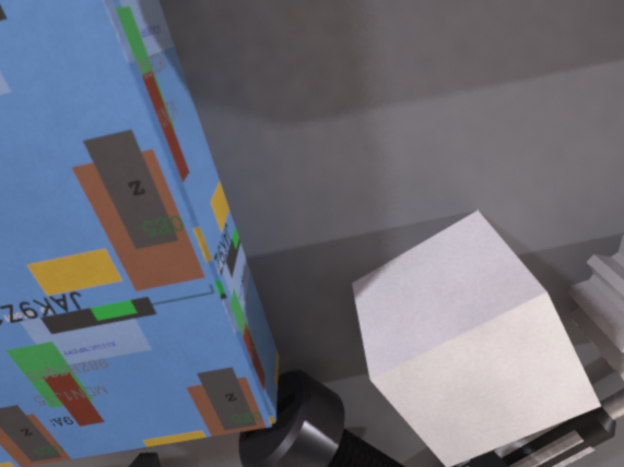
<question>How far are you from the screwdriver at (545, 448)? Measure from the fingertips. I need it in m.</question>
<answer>Roughly 0.072m.</answer>
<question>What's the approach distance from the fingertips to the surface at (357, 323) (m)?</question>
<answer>Roughly 0.013m.</answer>
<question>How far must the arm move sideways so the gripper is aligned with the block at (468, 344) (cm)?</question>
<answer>Right by 2.7cm.</answer>
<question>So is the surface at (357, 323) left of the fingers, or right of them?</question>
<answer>Right.</answer>
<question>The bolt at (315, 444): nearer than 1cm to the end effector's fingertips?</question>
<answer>No.</answer>
